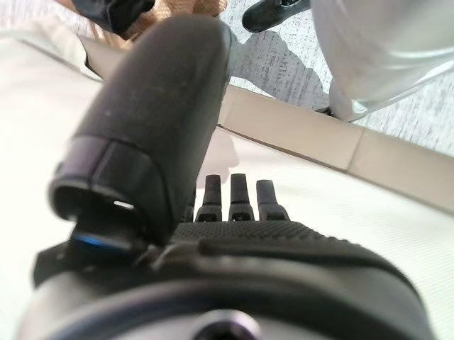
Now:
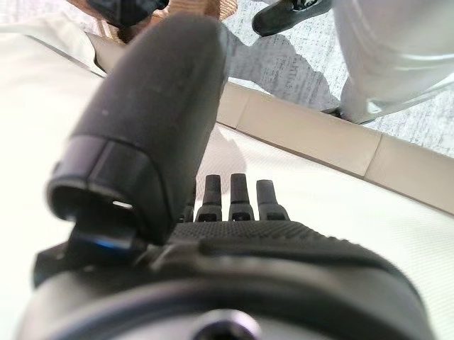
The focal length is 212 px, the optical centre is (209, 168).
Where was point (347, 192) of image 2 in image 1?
[317, 184]
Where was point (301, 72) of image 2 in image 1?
[291, 68]
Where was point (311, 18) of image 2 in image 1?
[299, 14]
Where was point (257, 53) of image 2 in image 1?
[247, 50]
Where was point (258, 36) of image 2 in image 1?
[248, 33]
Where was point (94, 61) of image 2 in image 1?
[85, 64]
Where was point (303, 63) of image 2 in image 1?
[292, 59]
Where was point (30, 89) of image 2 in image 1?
[23, 93]
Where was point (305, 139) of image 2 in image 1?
[288, 135]
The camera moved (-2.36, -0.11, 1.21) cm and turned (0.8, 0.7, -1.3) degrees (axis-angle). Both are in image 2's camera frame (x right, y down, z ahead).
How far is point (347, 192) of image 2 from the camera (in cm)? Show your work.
Match in image 1: (317, 184)
Lens distortion: small
With the camera's turn undone = (317, 184) rotated by (-0.8, -0.7, 1.3) degrees = (313, 189)
Parallax in x = 313 - 347 = -34 px
Pixels from centre = 313 - 209 = 104 px
Depth = (focal length · move right - pixels from centre · move ahead) / parallax = (212 · (-2.36) - 104 · 1.21) / (-34) = (-500.32 - 125.84) / (-34) = -626.16 / (-34) = 18.4 cm
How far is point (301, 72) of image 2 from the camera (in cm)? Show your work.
Match in image 1: (291, 68)
Lens distortion: small
With the camera's turn undone = (291, 68) rotated by (-0.8, -0.7, 1.3) degrees = (290, 74)
Parallax in x = 290 - 301 = -11 px
Pixels from centre = 290 - 209 = 81 px
Depth = (focal length · move right - pixels from centre · move ahead) / parallax = (212 · (-2.36) - 81 · 1.21) / (-11) = (-500.32 - 98.01) / (-11) = -598.33 / (-11) = 54.4 cm
